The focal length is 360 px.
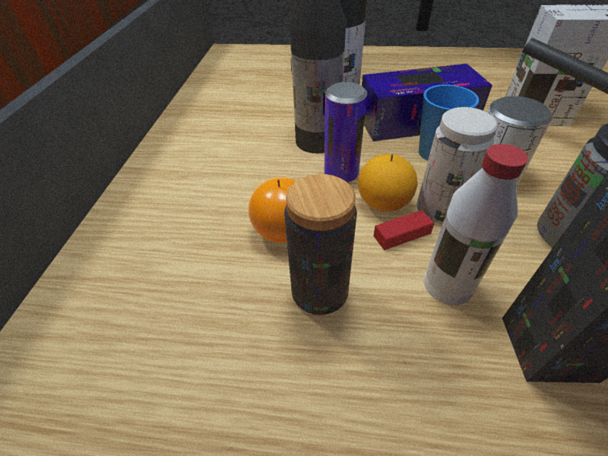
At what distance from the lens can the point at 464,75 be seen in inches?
23.66

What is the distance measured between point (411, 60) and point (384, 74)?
0.928 ft

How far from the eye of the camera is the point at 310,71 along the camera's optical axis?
19.66 inches

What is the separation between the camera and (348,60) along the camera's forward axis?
58.9 cm

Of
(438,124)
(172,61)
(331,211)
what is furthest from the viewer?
(172,61)

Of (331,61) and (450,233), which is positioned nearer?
(450,233)

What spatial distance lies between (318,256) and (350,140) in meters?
0.227

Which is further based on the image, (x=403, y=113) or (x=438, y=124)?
(x=403, y=113)

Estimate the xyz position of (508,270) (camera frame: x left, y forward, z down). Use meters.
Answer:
(-0.239, 0.426, 0.049)

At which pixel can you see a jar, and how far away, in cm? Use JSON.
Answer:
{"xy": [454, 157], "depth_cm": 40.1}

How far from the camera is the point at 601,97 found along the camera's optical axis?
27.40 inches

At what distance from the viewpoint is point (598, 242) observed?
25.1cm

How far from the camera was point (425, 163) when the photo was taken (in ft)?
1.872

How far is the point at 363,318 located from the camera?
38.8 cm

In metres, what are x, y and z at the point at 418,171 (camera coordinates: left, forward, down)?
(-0.175, 0.557, -0.087)

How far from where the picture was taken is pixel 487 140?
15.27 inches

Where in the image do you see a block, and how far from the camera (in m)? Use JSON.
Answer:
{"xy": [403, 229], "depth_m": 0.445}

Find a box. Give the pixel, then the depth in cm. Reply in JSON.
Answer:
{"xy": [573, 39], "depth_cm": 53.2}

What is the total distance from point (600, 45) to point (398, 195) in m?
0.400

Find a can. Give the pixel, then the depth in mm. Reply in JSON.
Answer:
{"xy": [344, 129], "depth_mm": 471}

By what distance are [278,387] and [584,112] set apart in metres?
0.721
